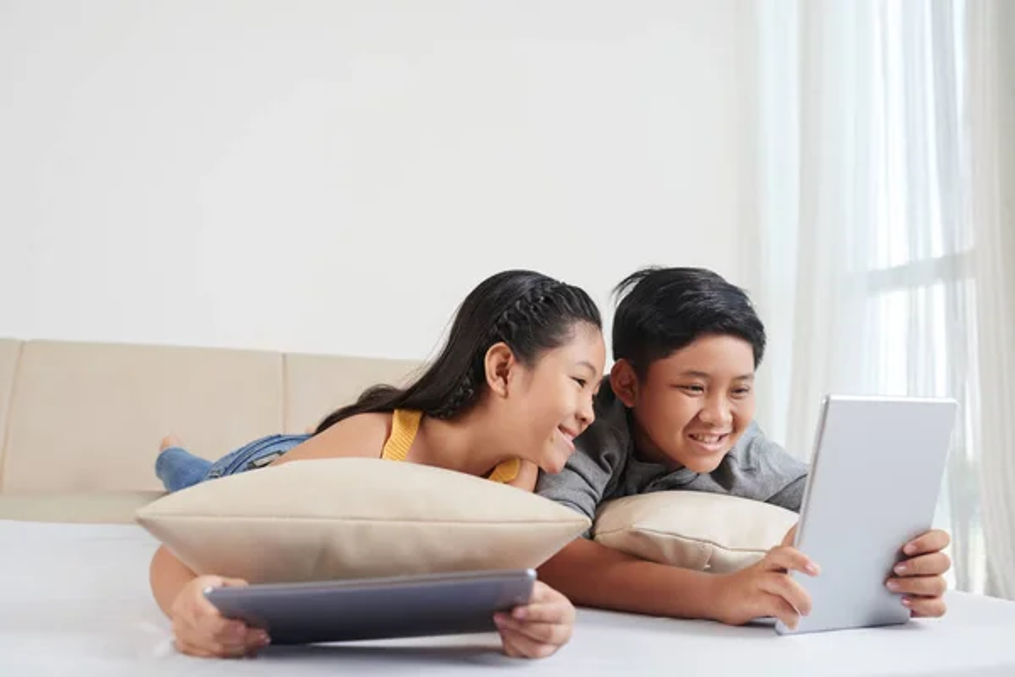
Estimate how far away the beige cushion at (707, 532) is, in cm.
122.4
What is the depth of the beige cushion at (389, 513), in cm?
87.9
